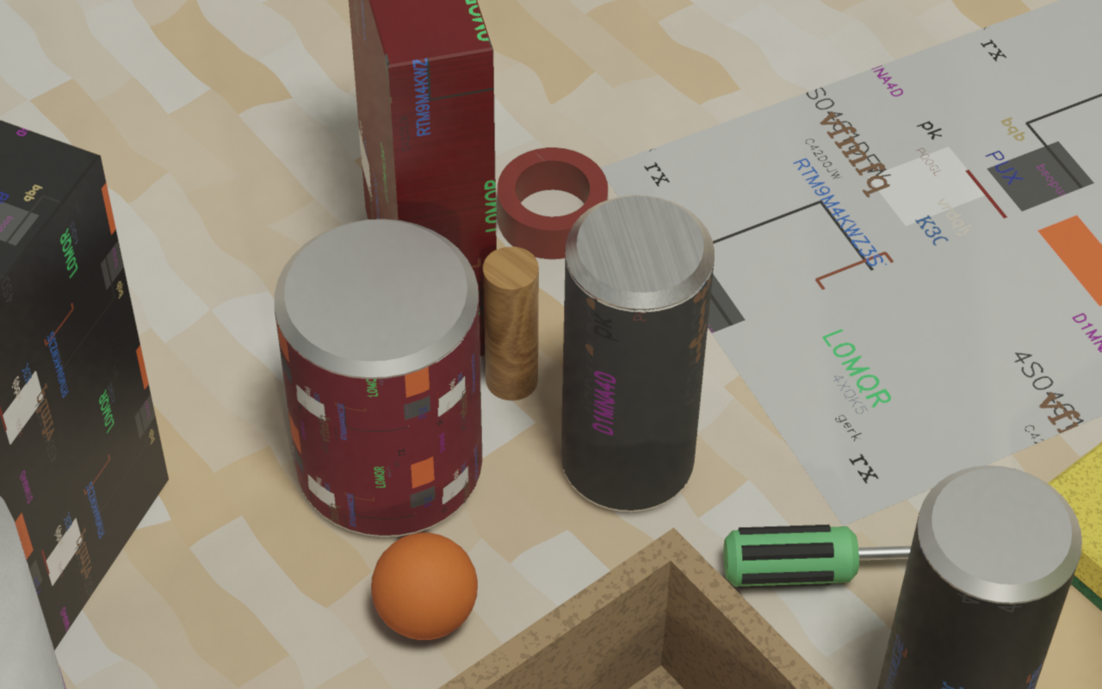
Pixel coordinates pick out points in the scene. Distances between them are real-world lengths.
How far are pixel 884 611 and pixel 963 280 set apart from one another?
6.71 inches

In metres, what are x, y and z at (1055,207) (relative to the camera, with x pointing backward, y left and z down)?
(-1.016, -0.220, -0.060)

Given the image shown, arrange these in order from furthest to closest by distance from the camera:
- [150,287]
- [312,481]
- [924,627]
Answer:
[150,287] > [312,481] > [924,627]

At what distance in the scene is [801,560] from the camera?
0.88 metres

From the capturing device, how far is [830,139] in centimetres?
103.9

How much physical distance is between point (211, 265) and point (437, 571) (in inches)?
8.20

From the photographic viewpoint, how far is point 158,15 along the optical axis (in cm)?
108.5

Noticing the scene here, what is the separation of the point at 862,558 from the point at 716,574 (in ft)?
0.33

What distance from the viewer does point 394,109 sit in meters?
0.84

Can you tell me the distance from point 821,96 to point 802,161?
0.137 ft

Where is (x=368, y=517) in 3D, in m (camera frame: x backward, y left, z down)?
(-0.893, 0.070, 0.066)

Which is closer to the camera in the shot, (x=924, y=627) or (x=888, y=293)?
(x=924, y=627)

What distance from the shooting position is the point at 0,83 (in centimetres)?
105.7

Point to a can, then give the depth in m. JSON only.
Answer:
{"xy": [634, 350], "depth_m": 0.830}

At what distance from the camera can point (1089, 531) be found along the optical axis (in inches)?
34.65

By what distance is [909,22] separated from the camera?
1086 millimetres

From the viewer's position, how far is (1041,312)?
3.213 ft
